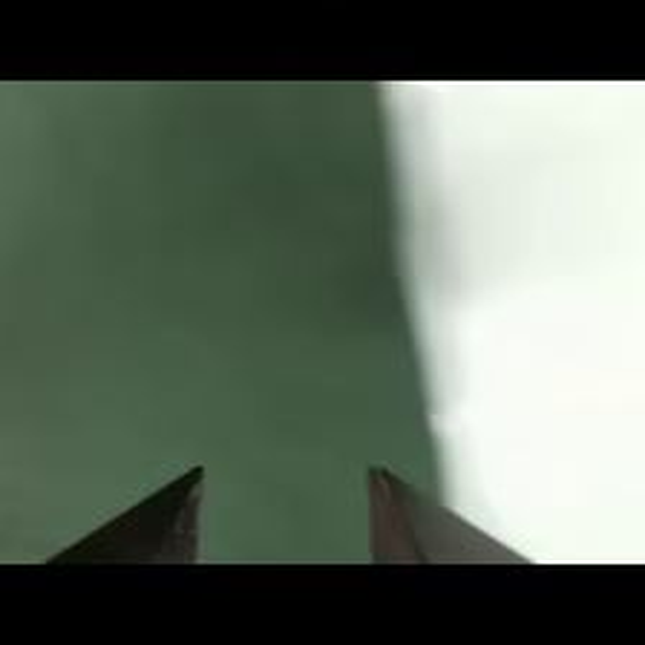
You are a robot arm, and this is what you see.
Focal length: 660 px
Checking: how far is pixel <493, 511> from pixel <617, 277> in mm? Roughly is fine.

~93mm

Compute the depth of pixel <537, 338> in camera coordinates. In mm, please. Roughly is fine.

~220mm

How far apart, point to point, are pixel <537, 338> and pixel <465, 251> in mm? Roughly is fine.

~38mm

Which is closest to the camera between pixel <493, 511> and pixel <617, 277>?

pixel <617, 277>

